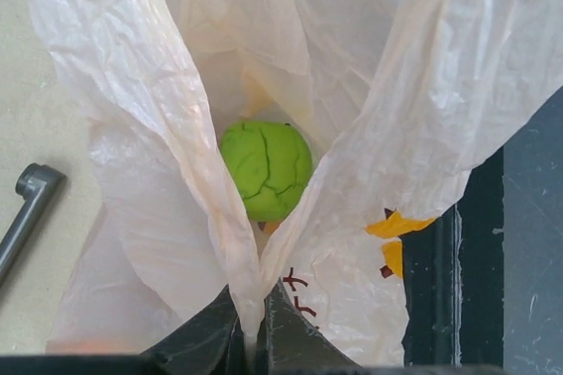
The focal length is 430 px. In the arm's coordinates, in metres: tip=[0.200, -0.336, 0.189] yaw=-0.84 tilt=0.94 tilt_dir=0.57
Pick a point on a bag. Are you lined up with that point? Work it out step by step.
Bag: at (160, 76)
Spot straight below the gripper: (219, 260)
Error right in the image ~ -0.033 m
Error up in the image ~ 0.056 m
Image right, in the arm's axes = (cos(yaw), sin(yaw)) = (cos(-0.84), sin(-0.84)) = (0.667, -0.745)
Image up, in the arm's axes = (-sin(yaw), cos(yaw)) = (0.745, 0.667)
Move = error right * image right + error up * image up = -0.033 * (0.667, -0.745) + 0.056 * (0.745, 0.667) = (0.020, 0.062) m
New position = tip + move = (0.200, -0.336) + (0.020, 0.062) = (0.220, -0.274) m
Length of the move = sqrt(0.020**2 + 0.062**2) = 0.065 m
Lined up (within 0.02 m)? 0.065 >= 0.02, so no
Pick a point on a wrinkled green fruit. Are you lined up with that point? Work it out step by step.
Wrinkled green fruit: at (265, 150)
Spot straight below the gripper: (219, 260)
Error right in the image ~ 0.020 m
Error up in the image ~ 0.068 m
Image right, in the arm's axes = (cos(yaw), sin(yaw)) = (cos(-0.84), sin(-0.84)) = (0.667, -0.745)
Image up, in the arm's axes = (-sin(yaw), cos(yaw)) = (0.745, 0.667)
Move = error right * image right + error up * image up = 0.020 * (0.667, -0.745) + 0.068 * (0.745, 0.667) = (0.064, 0.030) m
New position = tip + move = (0.200, -0.336) + (0.064, 0.030) = (0.264, -0.306) m
Length of the move = sqrt(0.064**2 + 0.030**2) = 0.071 m
Lined up (within 0.02 m)? 0.071 >= 0.02, so no
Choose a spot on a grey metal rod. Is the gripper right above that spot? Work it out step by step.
Grey metal rod: at (40, 179)
Spot straight below the gripper: (219, 260)
Error right in the image ~ -0.116 m
Error up in the image ~ 0.052 m
Image right, in the arm's axes = (cos(yaw), sin(yaw)) = (cos(-0.84), sin(-0.84)) = (0.667, -0.745)
Image up, in the arm's axes = (-sin(yaw), cos(yaw)) = (0.745, 0.667)
Move = error right * image right + error up * image up = -0.116 * (0.667, -0.745) + 0.052 * (0.745, 0.667) = (-0.039, 0.121) m
New position = tip + move = (0.200, -0.336) + (-0.039, 0.121) = (0.161, -0.215) m
Length of the move = sqrt((-0.039)**2 + 0.121**2) = 0.127 m
Lined up (within 0.02 m)? 0.127 >= 0.02, so no
